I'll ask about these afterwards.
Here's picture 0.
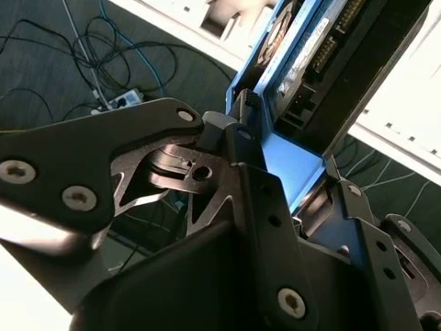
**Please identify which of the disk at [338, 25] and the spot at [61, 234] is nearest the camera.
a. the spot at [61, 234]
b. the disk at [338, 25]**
a. the spot at [61, 234]

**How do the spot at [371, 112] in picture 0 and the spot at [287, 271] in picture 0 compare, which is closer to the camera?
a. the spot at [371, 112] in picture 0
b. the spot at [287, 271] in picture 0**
b. the spot at [287, 271] in picture 0

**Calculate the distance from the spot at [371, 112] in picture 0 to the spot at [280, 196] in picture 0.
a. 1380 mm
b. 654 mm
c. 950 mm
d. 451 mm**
d. 451 mm

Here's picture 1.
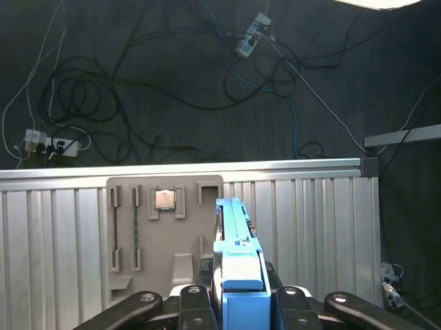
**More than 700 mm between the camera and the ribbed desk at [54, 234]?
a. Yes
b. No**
b. No

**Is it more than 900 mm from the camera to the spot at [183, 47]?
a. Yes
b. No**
a. Yes

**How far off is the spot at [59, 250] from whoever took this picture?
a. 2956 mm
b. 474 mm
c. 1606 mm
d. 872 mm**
b. 474 mm

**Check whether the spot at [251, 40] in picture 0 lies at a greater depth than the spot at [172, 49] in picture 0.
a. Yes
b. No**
b. No

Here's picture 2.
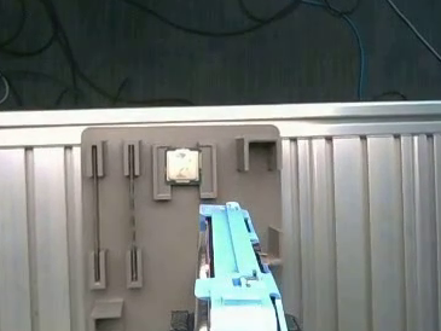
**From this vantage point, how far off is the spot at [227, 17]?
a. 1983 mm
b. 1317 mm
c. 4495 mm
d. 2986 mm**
b. 1317 mm

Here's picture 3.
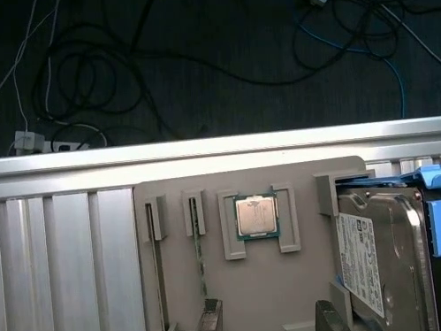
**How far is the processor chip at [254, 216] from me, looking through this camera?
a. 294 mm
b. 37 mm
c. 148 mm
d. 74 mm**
a. 294 mm

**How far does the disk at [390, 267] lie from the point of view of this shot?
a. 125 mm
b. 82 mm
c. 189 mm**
c. 189 mm

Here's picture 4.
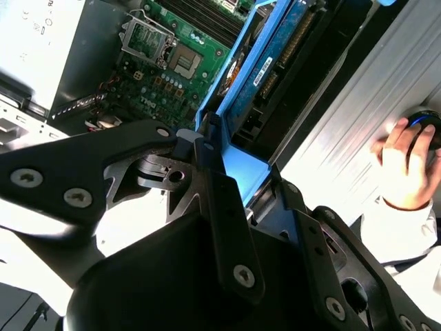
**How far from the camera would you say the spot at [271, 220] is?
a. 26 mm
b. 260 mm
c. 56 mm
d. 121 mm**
d. 121 mm

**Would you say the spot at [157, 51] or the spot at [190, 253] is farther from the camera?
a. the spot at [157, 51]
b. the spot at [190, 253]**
a. the spot at [157, 51]

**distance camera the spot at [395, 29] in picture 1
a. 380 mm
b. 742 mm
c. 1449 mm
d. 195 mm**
c. 1449 mm

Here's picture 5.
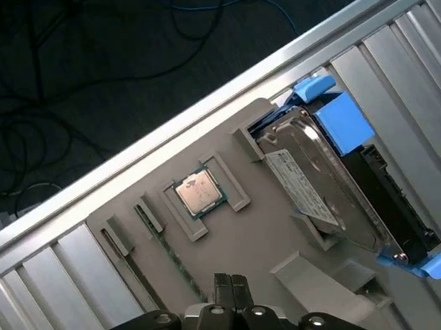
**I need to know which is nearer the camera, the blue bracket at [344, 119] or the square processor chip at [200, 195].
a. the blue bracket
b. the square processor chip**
a. the blue bracket

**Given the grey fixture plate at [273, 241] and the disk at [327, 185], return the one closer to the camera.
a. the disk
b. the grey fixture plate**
a. the disk

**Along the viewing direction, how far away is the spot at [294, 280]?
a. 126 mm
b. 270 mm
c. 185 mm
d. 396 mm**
b. 270 mm

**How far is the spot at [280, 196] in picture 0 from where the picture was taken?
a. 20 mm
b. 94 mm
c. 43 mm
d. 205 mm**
b. 94 mm

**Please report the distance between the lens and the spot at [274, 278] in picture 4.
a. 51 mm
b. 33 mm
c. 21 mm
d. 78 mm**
d. 78 mm

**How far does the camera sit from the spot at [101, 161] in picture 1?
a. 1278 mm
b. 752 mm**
a. 1278 mm

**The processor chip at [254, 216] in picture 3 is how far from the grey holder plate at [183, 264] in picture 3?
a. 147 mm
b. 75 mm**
b. 75 mm

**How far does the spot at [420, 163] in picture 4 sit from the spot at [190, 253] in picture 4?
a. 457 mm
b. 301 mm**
a. 457 mm

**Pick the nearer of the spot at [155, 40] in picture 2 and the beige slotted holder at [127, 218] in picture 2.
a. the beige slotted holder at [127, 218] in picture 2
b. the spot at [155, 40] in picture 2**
a. the beige slotted holder at [127, 218] in picture 2

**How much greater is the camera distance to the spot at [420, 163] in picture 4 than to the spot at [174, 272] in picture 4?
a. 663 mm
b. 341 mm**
b. 341 mm

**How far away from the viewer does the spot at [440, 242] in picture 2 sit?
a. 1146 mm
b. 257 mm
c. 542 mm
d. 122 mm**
c. 542 mm

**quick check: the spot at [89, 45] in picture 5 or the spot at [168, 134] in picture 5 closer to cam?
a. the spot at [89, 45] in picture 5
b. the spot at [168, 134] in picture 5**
b. the spot at [168, 134] in picture 5

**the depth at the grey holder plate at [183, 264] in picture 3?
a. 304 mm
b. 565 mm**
a. 304 mm

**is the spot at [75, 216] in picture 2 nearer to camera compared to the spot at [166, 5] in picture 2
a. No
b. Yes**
b. Yes

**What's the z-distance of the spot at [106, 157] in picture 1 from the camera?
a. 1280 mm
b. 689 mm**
a. 1280 mm

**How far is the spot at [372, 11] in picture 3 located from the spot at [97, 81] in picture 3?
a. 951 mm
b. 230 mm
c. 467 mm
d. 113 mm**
a. 951 mm

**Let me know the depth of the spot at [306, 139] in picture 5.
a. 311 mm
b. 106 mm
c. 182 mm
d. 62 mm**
c. 182 mm

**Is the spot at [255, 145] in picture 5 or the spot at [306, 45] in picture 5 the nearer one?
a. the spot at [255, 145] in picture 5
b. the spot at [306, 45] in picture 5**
a. the spot at [255, 145] in picture 5

